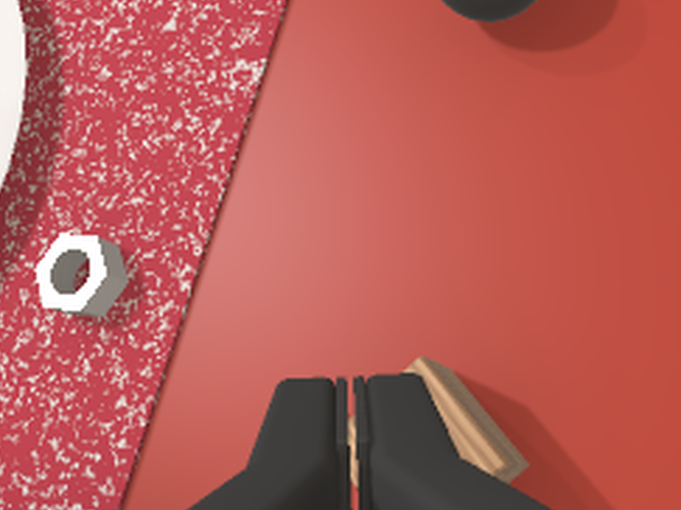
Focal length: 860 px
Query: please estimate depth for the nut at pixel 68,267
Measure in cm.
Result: 30.8 cm
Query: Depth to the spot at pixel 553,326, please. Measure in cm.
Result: 25.1 cm
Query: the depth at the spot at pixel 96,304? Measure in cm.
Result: 29.6 cm
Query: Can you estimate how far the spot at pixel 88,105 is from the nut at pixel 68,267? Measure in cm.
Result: 6.6 cm
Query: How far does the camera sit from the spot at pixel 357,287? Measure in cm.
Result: 27.6 cm
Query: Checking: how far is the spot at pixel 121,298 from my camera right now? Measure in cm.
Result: 30.3 cm
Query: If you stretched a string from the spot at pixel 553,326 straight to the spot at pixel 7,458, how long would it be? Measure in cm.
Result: 19.0 cm
